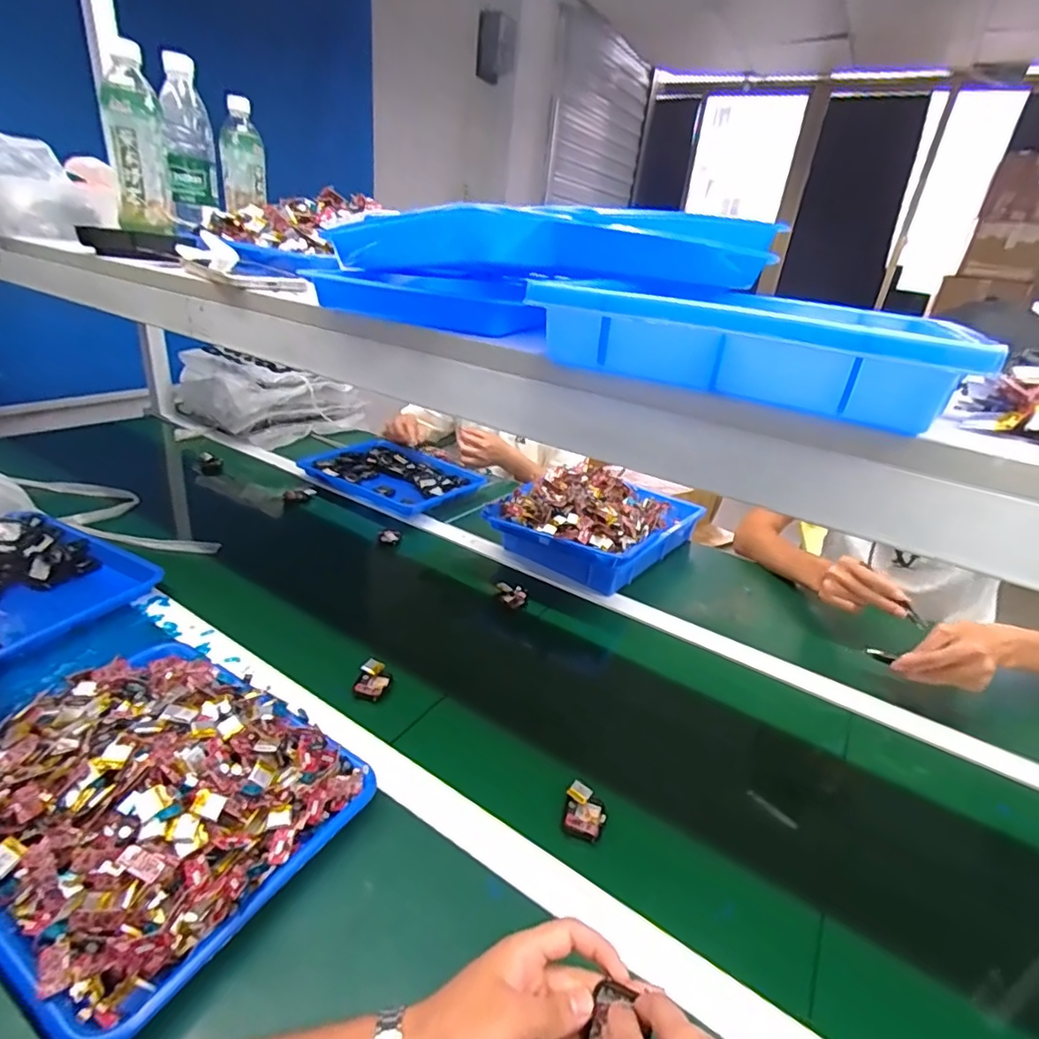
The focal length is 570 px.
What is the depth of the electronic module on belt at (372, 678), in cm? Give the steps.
Edge pixels: (381, 661), (365, 701)
Physical size: about 4.9 cm
Size in the image = sqrt((381 - 365)^2 + (701 - 661)^2) = 43 px
Depth = focal length * physical size / size in the image = 570 * 4.9 / 43 = 65.0 cm
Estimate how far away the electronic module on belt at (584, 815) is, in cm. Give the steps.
Edge pixels: (580, 781), (581, 839)
Physical size: about 5.6 cm
Size in the image = sqrt((581 - 580)^2 + (839 - 781)^2) = 58 px
Depth = focal length * physical size / size in the image = 570 * 5.6 / 58 = 55.0 cm
